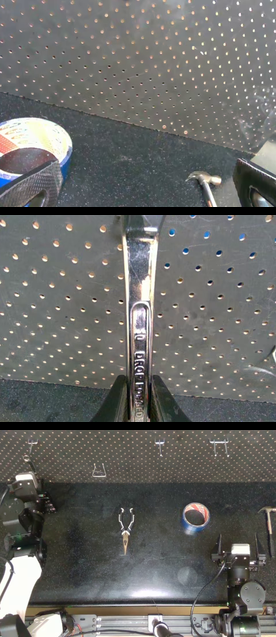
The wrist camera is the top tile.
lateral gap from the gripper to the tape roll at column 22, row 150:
Left: 0.17 meters.
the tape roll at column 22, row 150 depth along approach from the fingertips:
0.11 meters.
